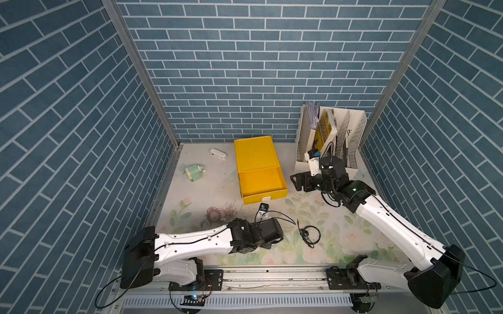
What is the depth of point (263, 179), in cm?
87.4
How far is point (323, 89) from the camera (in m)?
0.989
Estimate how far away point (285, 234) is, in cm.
86.8
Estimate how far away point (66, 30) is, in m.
0.552
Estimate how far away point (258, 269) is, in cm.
78.5
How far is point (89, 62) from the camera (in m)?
0.630
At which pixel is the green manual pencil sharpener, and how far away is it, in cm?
(195, 172), 99.7 cm
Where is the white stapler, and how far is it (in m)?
(214, 152), 1.151 m
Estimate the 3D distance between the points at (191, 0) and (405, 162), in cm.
111.4
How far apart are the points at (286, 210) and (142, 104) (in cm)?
86.9
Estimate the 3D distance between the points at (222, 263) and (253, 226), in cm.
34.4
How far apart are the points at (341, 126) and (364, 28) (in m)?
0.471
